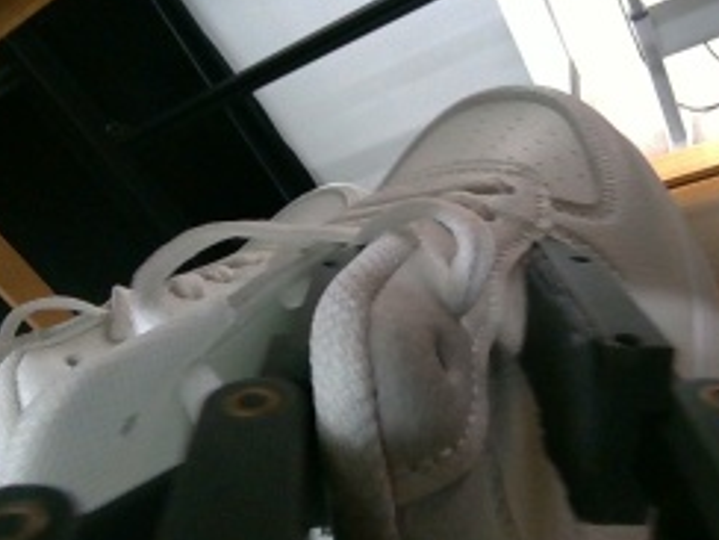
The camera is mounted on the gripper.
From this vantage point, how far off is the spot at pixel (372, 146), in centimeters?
182.8 centimeters
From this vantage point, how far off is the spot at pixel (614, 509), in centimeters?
7.9 centimeters
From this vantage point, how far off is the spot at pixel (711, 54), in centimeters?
191.4 centimeters
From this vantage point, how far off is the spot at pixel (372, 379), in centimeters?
7.9 centimeters
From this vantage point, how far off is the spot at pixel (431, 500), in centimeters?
7.9 centimeters
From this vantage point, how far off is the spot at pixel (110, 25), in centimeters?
151.8 centimeters
